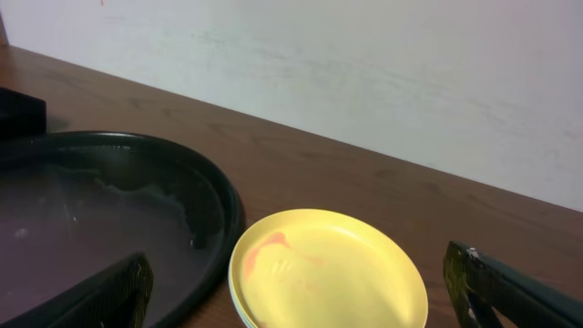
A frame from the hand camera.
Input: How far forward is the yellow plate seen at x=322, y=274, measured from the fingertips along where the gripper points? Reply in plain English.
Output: Only counting the approach direction, the yellow plate is forward of the fingertip plane by 160 mm.
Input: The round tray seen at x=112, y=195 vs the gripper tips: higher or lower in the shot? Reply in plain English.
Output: In the shot, the round tray seen at x=112, y=195 appears higher than the gripper tips.
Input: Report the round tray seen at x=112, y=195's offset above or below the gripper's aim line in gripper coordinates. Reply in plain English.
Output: In gripper coordinates, the vertical correction needed to align with the round tray seen at x=112, y=195 is 113 mm down.
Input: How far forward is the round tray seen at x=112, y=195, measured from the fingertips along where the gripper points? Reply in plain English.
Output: Only counting the approach direction, the round tray seen at x=112, y=195 is forward of the fingertip plane by 235 mm.
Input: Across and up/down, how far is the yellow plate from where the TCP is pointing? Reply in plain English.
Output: The horizontal and vertical correction to target the yellow plate is 34 mm to the right and 163 mm down.
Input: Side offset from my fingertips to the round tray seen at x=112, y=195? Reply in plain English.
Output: Seen from the wrist camera, the round tray seen at x=112, y=195 is offset from the fingertips by 216 mm to the left.
